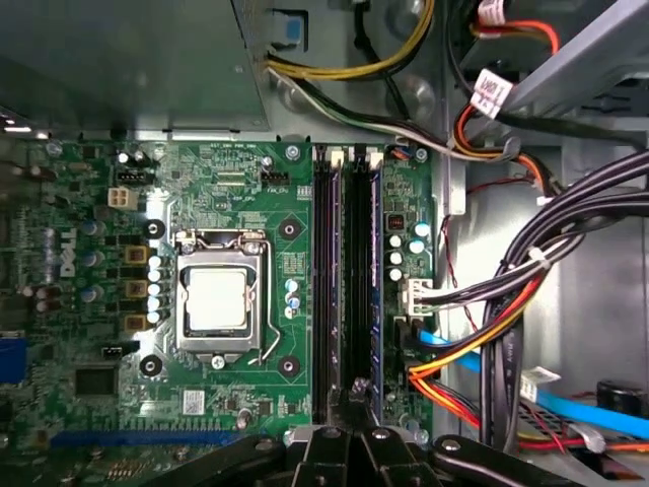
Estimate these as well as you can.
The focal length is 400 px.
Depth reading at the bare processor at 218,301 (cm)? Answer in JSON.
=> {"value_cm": 21.6}
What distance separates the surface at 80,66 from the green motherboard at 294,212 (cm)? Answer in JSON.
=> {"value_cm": 11.7}
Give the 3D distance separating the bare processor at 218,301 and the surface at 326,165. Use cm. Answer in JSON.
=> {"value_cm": 9.4}
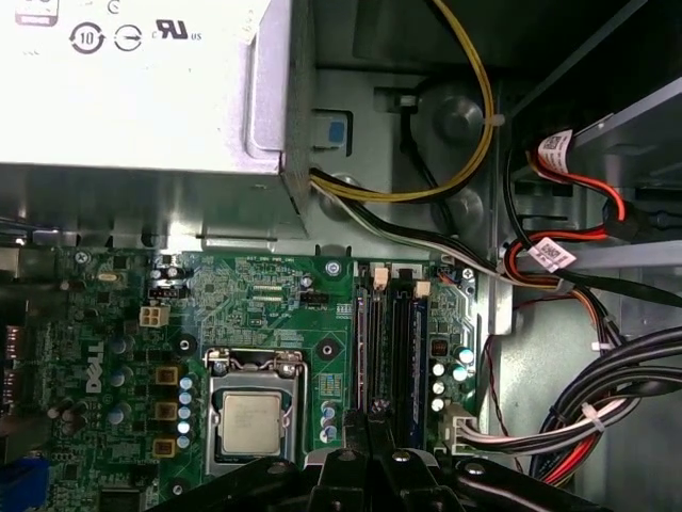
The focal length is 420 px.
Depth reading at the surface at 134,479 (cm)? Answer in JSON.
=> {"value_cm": 21.6}
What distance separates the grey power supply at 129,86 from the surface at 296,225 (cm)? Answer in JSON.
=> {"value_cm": 8.9}
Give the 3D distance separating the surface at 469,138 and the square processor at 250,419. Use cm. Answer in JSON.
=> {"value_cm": 19.5}
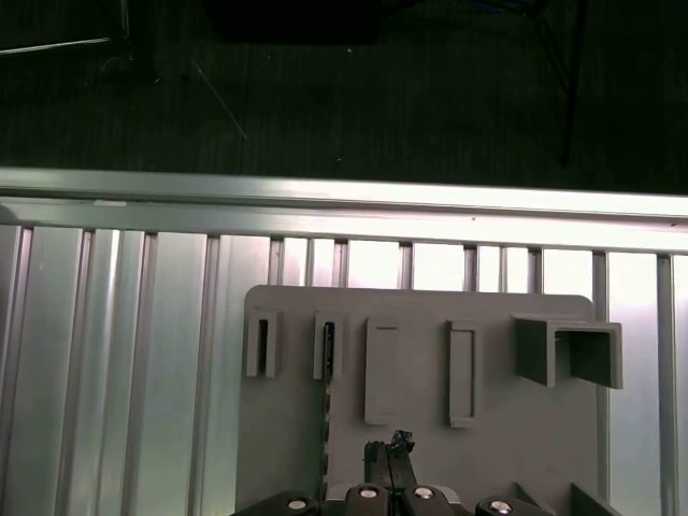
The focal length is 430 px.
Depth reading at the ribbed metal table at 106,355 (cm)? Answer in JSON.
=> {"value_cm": 25.4}
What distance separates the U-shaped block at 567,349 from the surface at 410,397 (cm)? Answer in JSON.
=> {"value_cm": 9.7}
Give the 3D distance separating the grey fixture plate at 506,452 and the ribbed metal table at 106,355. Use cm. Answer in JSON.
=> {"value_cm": 24.3}
